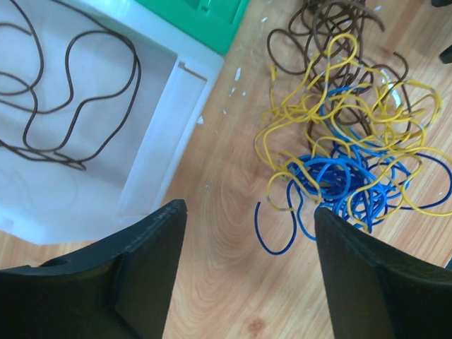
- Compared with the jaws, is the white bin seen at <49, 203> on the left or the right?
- The white bin seen at <49, 203>? left.
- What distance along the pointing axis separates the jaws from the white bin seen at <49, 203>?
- It's 0.006m.
